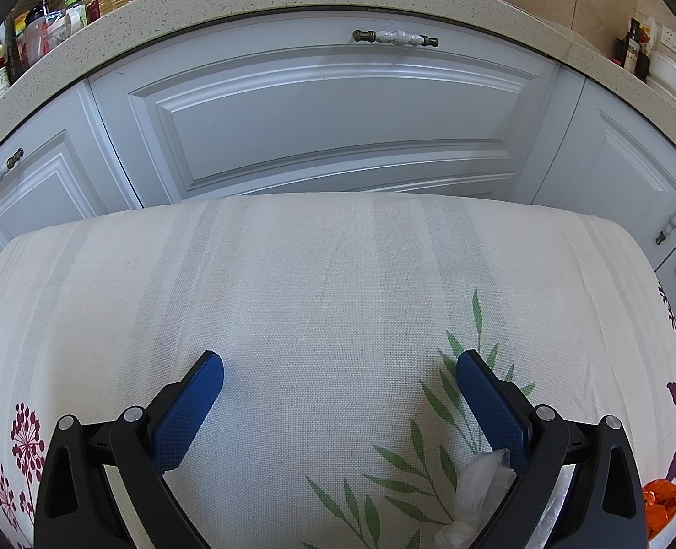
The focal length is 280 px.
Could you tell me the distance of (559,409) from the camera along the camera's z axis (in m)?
0.090

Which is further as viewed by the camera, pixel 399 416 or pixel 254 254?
pixel 254 254

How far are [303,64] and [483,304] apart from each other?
0.330 m

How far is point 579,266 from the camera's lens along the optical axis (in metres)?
0.139

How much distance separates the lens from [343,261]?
140 millimetres

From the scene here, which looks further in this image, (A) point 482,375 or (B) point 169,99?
(B) point 169,99

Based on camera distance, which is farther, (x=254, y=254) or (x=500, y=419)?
(x=254, y=254)

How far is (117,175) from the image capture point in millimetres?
286

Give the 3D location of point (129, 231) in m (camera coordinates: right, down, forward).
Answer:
(-0.145, -0.030, 0.156)

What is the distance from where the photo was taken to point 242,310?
123mm

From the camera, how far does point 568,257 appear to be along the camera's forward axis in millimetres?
143

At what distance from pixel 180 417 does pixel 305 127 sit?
369mm

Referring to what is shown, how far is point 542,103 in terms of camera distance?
1.294 feet

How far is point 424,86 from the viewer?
33.5cm

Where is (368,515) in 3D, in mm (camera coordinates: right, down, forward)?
(11, 86, 73)

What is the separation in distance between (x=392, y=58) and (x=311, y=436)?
1.344ft

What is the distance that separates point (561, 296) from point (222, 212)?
210 mm

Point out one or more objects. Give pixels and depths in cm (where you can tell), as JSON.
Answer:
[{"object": "crumpled clear plastic wrapper", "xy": [482, 479]}, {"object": "orange scrap", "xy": [660, 502]}, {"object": "white cabinets", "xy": [331, 118], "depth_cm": 34.6}]
